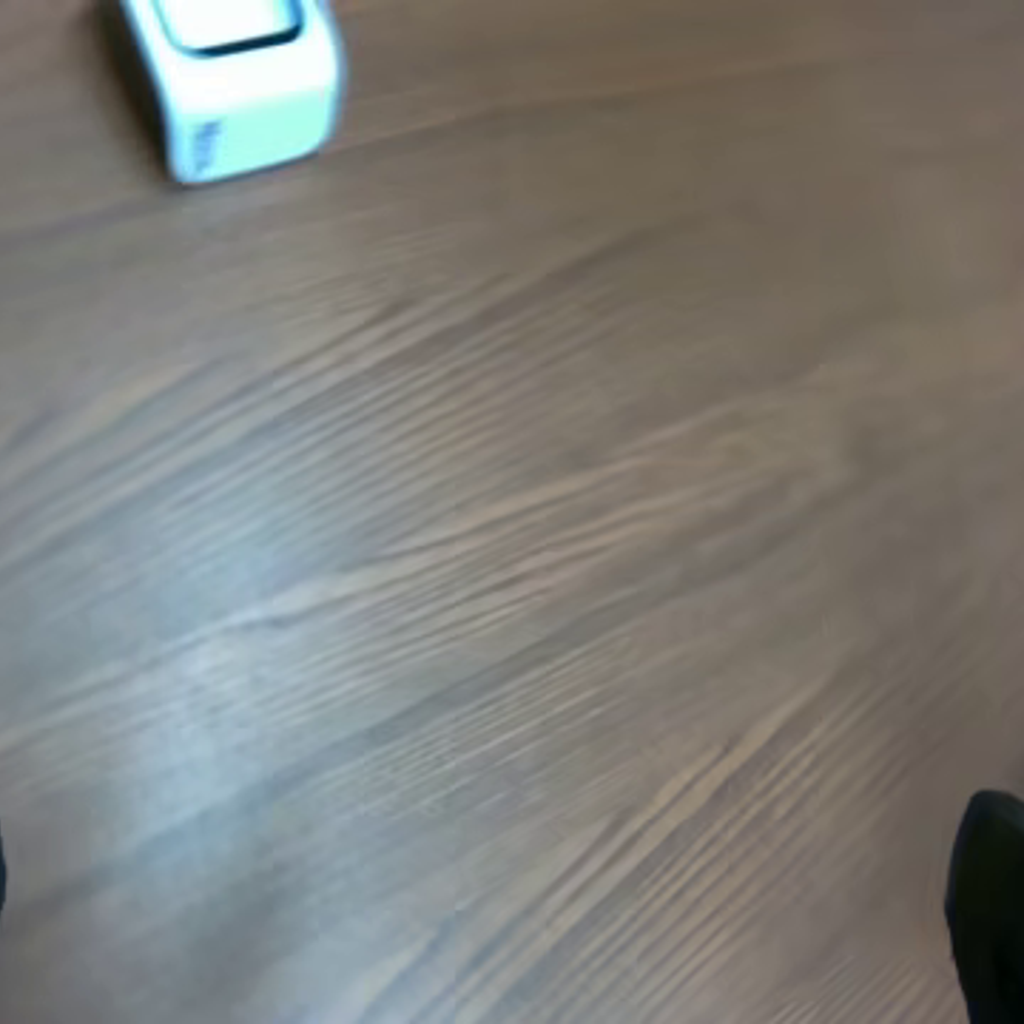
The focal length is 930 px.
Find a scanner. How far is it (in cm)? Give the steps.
Location: (228, 81)
Edges: (156, 95), (339, 43)
Apparent span = √((339 − 156)² + (95 − 43)²) = 190 px
Real span ≈ 9.4 cm
Distance from the camera = focal length × real span / apparent span = 930 × 9.4 / 190 = 46.0 cm
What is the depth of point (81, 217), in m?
0.446
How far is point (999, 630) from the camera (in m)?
0.564
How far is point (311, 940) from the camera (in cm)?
38.8
